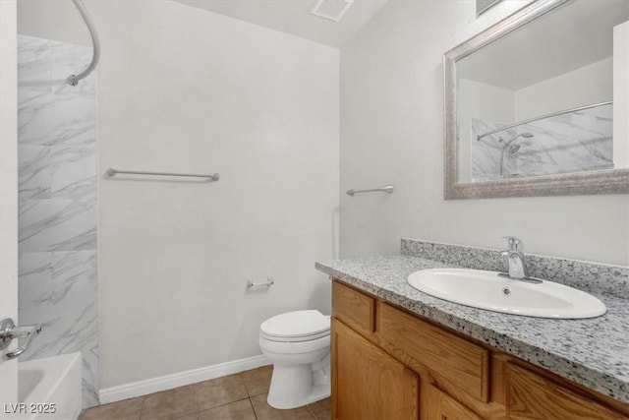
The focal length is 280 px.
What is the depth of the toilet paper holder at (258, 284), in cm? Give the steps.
Edge pixels: (246, 284), (274, 282)
Real span ~ 19.8 cm
Span in the image = sqrt((274 - 246)**2 + (284 - 282)**2) = 28 px
Distance = focal length * real span / span in the image = 280 * 19.8 / 28 = 198.0 cm
